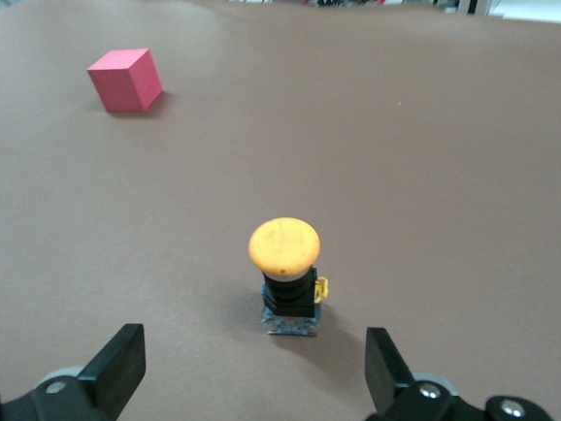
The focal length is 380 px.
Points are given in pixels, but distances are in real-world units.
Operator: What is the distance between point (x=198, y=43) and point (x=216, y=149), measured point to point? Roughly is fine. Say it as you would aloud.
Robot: thirty-four centimetres
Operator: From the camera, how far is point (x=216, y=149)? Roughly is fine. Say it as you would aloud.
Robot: forty centimetres
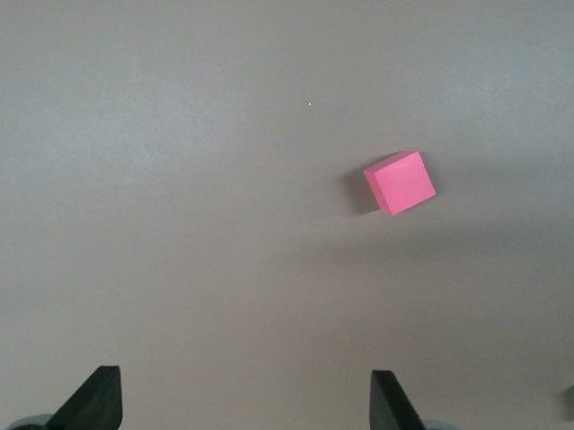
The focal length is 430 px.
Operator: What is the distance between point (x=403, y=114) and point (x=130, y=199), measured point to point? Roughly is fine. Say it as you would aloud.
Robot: thirty-eight centimetres
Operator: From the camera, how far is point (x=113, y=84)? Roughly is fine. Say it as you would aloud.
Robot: fifty-five centimetres
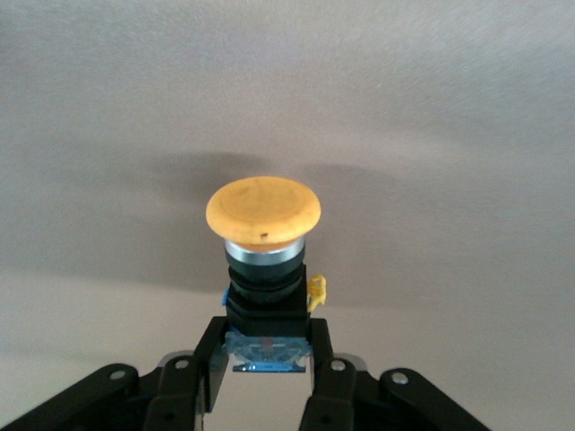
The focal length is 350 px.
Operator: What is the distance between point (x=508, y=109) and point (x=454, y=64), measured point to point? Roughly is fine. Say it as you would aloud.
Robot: three centimetres
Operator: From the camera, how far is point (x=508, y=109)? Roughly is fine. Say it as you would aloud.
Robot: fifteen centimetres
